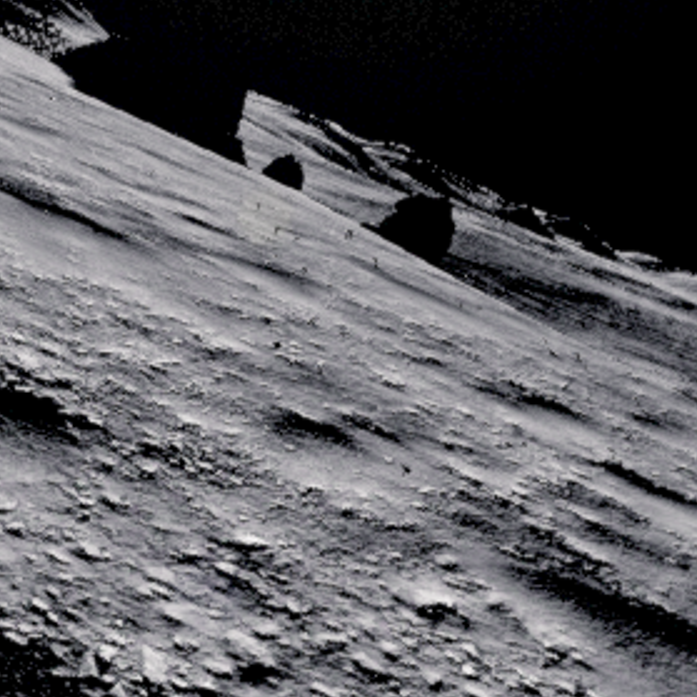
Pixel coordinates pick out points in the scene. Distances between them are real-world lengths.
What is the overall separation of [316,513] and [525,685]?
79cm

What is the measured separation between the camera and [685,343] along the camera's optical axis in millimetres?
66250

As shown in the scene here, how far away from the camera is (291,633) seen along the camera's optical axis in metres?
1.90

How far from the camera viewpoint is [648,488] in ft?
15.1

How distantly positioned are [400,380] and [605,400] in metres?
2.73

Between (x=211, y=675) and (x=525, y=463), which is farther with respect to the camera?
(x=525, y=463)

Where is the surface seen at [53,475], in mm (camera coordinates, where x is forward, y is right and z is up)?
(2084, -810, -350)

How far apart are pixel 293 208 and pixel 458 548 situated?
8.82m

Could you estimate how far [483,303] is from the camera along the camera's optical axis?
9.54m

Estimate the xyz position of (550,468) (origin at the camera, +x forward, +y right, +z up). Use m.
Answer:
(4.16, 0.98, -0.61)

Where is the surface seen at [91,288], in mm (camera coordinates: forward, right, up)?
(3808, -1275, 291)

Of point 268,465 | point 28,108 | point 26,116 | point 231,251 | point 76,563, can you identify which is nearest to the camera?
point 76,563

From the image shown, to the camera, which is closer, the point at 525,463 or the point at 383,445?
the point at 383,445

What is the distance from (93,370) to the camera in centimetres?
287

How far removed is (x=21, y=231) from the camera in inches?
168

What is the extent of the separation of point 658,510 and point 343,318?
229 centimetres

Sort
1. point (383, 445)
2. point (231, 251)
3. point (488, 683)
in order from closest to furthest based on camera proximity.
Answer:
point (488, 683) → point (383, 445) → point (231, 251)

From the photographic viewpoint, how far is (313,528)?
2.45m

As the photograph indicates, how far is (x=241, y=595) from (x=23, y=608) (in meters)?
0.56

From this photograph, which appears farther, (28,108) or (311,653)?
(28,108)

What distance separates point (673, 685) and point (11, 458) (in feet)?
6.72

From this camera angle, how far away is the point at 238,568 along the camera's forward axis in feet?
6.75

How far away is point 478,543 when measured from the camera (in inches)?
113
